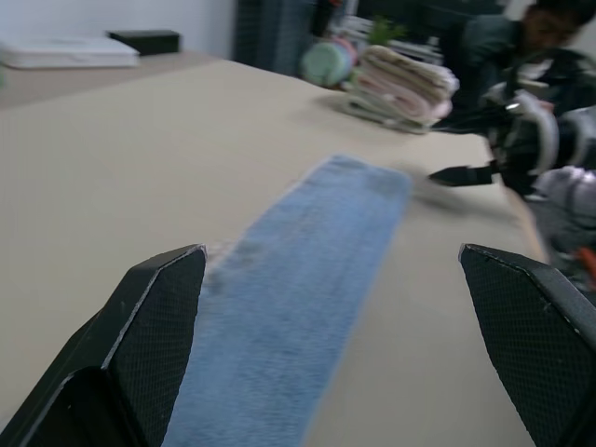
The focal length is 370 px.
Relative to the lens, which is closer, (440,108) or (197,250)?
(197,250)

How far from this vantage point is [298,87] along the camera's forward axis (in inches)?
29.92

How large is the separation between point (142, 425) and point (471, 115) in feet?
1.435

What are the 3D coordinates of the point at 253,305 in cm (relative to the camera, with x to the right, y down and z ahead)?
(-2.6, 5.0, 22.5)

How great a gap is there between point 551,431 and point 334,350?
156 mm

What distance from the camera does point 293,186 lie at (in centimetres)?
37.5

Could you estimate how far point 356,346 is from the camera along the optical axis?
0.729 ft

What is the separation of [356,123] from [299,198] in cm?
33.6

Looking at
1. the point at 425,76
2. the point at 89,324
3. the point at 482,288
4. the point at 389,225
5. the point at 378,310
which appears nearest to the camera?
the point at 89,324

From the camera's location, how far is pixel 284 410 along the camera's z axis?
175 millimetres

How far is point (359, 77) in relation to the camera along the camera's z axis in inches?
25.93

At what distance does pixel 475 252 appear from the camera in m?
0.093

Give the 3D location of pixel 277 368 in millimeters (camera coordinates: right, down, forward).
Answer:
(-10, 76, 193)

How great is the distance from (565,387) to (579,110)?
1.391 ft

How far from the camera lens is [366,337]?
23.0cm

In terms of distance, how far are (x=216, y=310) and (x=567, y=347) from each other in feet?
0.601

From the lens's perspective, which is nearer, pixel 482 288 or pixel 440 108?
pixel 482 288

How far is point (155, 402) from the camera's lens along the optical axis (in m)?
0.068

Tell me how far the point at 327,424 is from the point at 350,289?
0.101 metres

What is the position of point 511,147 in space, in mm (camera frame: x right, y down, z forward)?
(222, -80, 374)

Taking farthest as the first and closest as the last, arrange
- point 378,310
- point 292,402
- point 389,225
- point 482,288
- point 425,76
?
1. point 425,76
2. point 389,225
3. point 378,310
4. point 292,402
5. point 482,288

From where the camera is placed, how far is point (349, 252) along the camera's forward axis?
29.6 cm

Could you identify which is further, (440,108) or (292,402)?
(440,108)
